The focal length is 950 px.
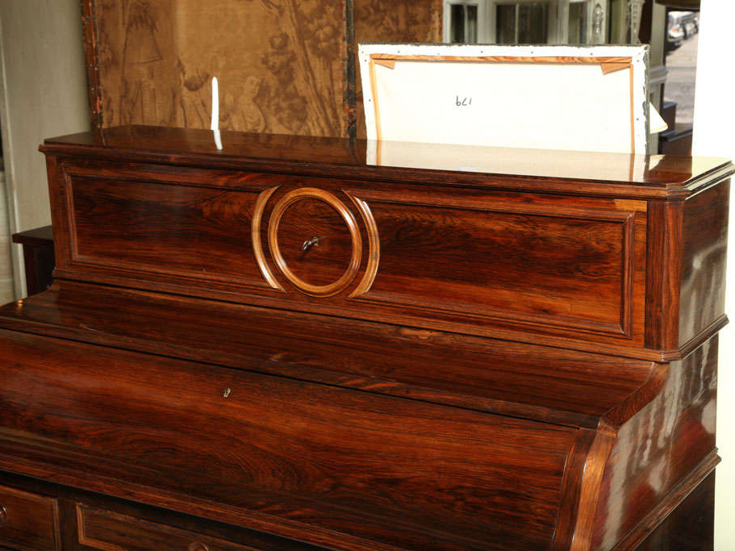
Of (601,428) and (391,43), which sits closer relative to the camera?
(601,428)

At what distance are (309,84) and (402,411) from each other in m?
1.99

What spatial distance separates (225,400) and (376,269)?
435 millimetres

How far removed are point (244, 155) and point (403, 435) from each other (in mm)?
794

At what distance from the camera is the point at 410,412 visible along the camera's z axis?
1.83m

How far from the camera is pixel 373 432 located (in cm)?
187

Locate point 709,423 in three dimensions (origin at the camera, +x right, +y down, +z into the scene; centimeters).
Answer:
(79, 34, 217)

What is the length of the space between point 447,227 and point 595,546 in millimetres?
703

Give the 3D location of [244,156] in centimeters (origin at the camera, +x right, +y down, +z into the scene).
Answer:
(-29, -28, 221)

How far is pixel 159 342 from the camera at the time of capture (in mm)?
2139

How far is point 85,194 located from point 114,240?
0.15 meters

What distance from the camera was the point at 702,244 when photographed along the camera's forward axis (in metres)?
1.91

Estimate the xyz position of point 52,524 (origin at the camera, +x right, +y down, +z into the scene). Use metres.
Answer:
(-0.76, 0.60, 2.27)

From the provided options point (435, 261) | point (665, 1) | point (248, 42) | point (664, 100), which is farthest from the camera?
point (664, 100)

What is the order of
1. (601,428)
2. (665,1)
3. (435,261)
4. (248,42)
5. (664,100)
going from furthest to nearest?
(664,100) > (665,1) > (248,42) > (435,261) > (601,428)

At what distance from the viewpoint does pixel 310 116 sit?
11.8 feet

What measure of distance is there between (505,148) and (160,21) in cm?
210

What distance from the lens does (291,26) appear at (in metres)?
3.53

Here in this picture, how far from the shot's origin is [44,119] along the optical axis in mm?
4353

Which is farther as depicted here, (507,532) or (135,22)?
(135,22)

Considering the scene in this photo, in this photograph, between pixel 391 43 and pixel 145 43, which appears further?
pixel 145 43

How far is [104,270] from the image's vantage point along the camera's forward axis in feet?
8.15

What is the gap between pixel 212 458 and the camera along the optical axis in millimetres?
2047
